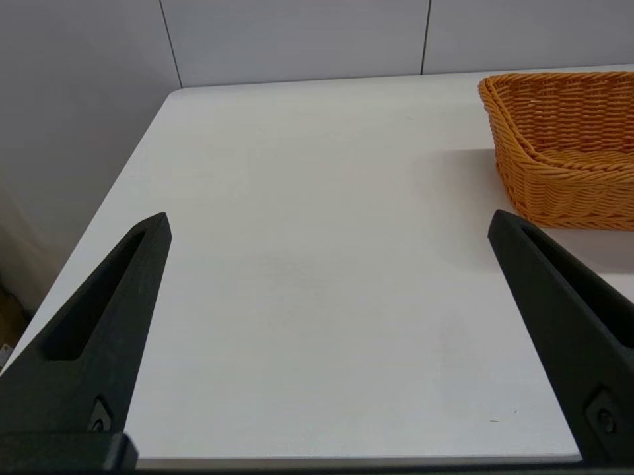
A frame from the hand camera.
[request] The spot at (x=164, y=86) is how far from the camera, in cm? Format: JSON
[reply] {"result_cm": 70.5}
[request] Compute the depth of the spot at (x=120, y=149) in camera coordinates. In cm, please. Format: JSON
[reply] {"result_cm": 77.7}
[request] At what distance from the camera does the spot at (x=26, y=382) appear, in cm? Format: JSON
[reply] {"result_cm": 6.5}
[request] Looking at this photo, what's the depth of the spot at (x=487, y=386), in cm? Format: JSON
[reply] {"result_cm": 29.5}
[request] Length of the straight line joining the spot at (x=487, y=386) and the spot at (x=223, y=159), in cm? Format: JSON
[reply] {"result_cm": 38.8}
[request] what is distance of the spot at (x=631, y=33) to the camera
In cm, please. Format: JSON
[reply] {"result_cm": 69.0}
